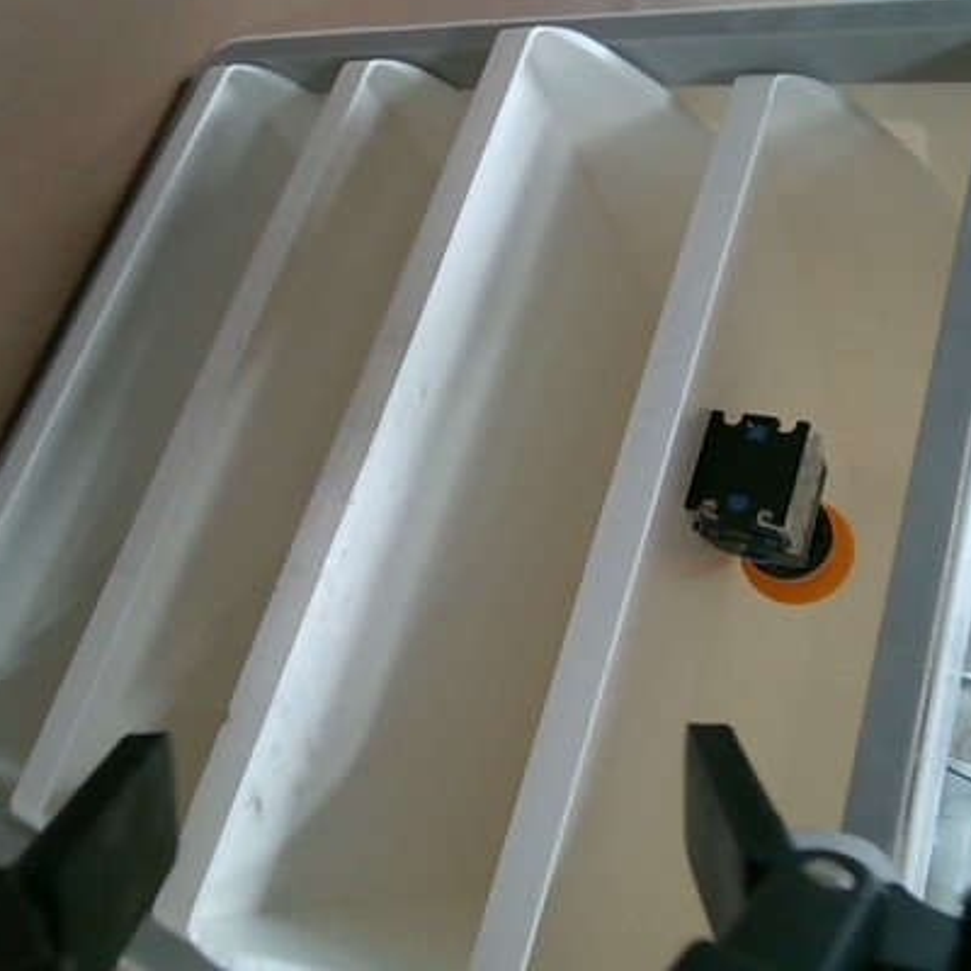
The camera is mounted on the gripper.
**Question:** Should someone push the yellow-orange-capped button near (831, 574) leftward, as the camera sees it, to bring it within the gripper's reach?
(A) no
(B) yes
**Answer:** B

**Question:** Of the two sideways gaps around the yellow-orange-capped button near (831, 574), is the gap to the left border the larger one?
(A) yes
(B) no
**Answer:** A

